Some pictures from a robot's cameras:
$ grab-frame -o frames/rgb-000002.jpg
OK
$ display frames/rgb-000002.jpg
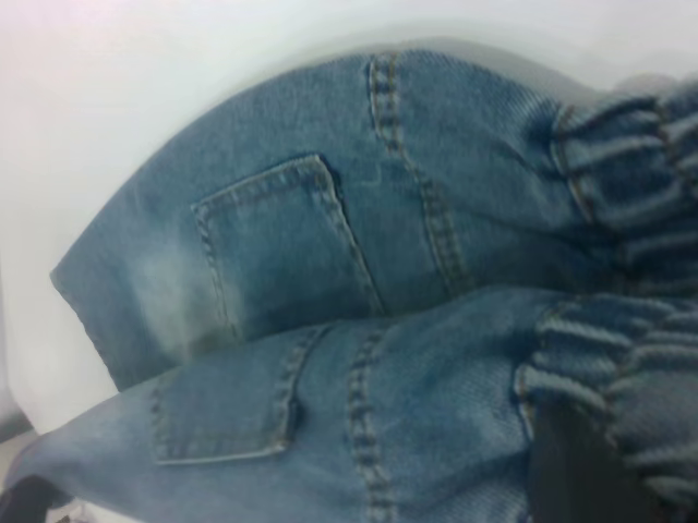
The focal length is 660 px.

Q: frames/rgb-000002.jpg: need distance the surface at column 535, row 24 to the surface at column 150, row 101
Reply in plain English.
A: Around 7.6in, point to point.
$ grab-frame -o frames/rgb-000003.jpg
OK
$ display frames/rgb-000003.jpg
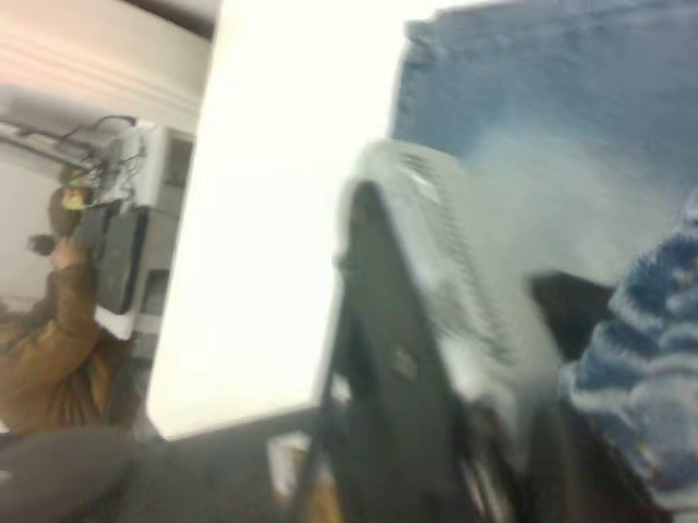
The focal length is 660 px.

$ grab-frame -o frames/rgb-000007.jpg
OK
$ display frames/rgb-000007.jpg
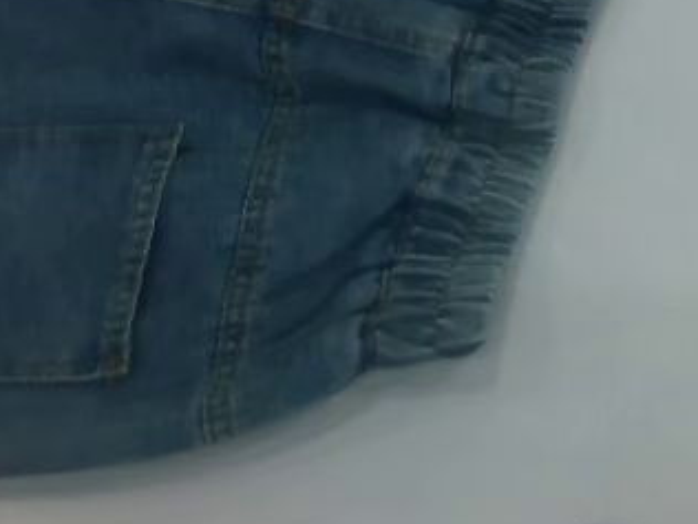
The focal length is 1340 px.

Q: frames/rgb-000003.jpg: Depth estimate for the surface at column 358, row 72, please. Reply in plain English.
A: Looks like 20.9in.
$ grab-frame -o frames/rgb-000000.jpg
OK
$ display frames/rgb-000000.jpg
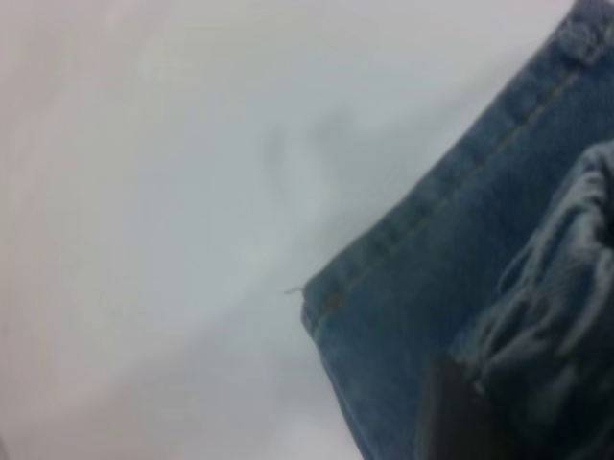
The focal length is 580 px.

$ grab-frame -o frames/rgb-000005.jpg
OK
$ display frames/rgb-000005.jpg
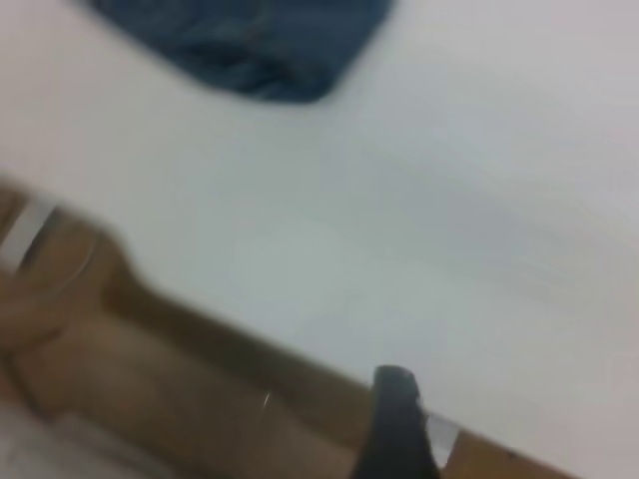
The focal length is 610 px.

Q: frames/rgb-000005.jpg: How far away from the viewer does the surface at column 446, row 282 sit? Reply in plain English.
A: 15.4in or so.
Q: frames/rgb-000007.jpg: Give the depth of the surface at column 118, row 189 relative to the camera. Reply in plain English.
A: It's roughly 20.5in from the lens.
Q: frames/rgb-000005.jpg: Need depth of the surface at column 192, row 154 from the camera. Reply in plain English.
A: Depth: 17.1in.
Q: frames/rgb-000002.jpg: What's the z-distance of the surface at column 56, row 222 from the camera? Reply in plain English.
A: Maybe 18.2in.
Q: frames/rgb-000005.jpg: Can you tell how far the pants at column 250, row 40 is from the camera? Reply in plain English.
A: 17.8in or so.
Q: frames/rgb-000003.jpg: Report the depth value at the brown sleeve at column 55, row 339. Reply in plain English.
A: Looks like 84.3in.
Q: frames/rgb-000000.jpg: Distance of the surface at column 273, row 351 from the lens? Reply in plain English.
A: Its depth is about 10.8in.
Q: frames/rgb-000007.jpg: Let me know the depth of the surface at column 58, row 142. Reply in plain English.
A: The camera is 21.1in from the surface at column 58, row 142.
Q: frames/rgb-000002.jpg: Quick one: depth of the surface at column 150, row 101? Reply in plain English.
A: The camera is 11.9in from the surface at column 150, row 101.
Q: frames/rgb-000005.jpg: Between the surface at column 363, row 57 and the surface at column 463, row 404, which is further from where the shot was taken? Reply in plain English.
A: The more distant is the surface at column 363, row 57.
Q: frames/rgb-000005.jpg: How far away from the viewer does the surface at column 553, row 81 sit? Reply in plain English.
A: 16.8in from the camera.
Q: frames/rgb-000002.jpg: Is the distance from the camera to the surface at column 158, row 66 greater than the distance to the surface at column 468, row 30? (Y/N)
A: Y
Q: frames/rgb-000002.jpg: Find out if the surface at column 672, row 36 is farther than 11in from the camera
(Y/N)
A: N
